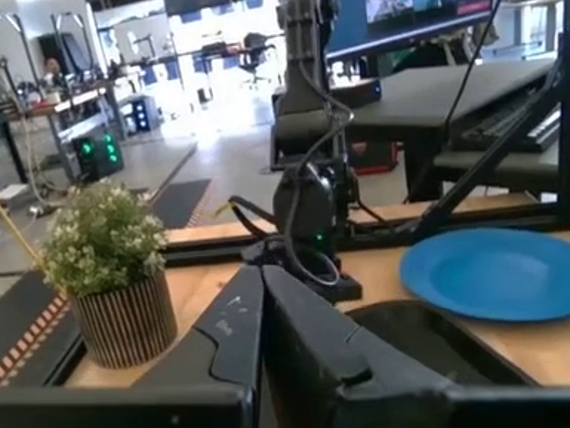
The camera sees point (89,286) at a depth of 21.9 in.
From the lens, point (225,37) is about 212.6 in away.
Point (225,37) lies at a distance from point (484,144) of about 193.8 in.
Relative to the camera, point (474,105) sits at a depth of 41.4 in.
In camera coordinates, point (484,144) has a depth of 38.4 in.
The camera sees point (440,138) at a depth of 39.1 in.
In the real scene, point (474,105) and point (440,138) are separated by 5.1 in, point to point.
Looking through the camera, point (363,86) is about 46.9 in away.
